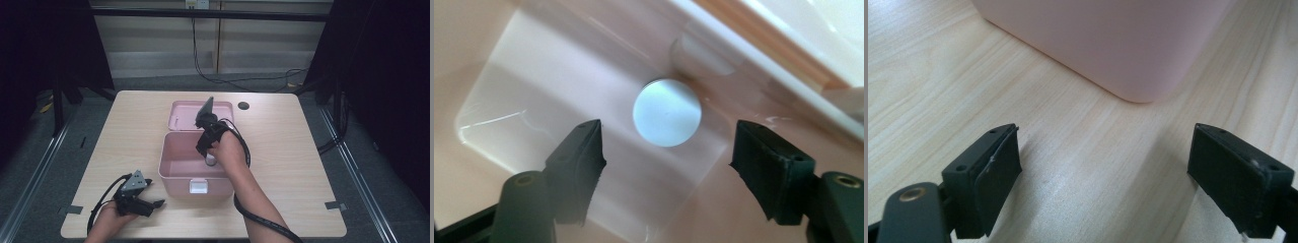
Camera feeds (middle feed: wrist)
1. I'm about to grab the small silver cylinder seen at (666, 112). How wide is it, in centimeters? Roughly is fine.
I'd estimate 4 centimeters.
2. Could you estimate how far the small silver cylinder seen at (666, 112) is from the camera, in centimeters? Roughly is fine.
Close to 13 centimeters.
